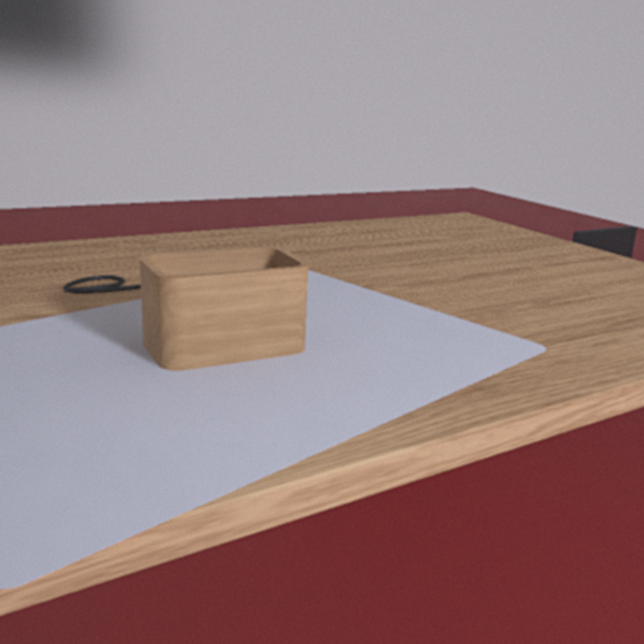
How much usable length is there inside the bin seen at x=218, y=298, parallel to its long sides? 125 millimeters.
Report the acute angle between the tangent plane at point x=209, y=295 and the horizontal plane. 90°.
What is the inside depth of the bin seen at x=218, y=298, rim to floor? 76 millimeters.
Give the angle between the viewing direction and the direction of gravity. 71°.
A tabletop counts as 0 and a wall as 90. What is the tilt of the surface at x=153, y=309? 90°.
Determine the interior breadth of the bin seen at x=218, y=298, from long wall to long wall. 72 millimeters.
